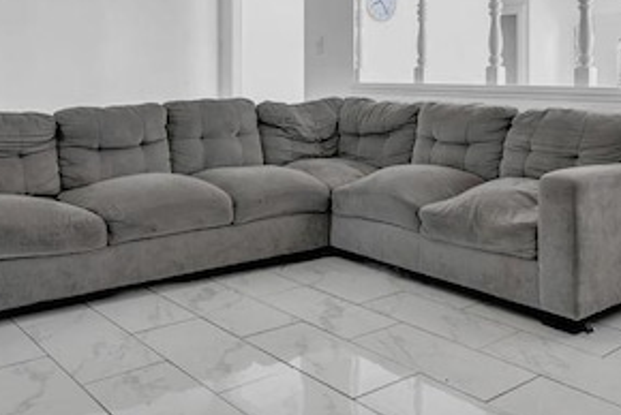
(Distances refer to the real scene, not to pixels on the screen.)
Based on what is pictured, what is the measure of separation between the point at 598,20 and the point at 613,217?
7.61 meters

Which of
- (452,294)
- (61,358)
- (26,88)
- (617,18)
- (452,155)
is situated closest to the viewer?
(61,358)

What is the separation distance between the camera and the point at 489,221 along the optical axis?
119 inches

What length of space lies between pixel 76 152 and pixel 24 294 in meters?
0.90

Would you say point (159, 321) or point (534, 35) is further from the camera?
point (534, 35)

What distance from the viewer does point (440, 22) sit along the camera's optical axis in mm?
8687

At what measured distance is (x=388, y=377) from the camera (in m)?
2.44

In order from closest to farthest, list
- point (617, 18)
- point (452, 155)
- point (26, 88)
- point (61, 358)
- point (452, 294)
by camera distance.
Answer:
1. point (61, 358)
2. point (452, 294)
3. point (452, 155)
4. point (26, 88)
5. point (617, 18)

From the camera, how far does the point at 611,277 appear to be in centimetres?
291

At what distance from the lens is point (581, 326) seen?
2865mm

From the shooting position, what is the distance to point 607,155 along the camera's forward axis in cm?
329

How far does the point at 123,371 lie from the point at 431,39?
698cm

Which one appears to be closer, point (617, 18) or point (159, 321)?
point (159, 321)

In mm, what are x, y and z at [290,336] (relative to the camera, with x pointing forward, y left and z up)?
(2799, 77, -486)

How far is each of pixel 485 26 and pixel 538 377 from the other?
7694mm

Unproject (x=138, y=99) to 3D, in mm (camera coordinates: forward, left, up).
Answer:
(6265, 1527, 970)

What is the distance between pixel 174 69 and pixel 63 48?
1036 millimetres

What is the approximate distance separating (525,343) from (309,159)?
2.06 meters

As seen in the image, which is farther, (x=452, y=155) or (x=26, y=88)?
(x=26, y=88)

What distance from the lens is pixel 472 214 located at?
10.1ft

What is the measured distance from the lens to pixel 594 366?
254cm

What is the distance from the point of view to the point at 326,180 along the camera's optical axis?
4025 mm

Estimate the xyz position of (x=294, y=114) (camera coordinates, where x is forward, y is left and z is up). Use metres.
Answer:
(4.51, 0.10, 0.60)
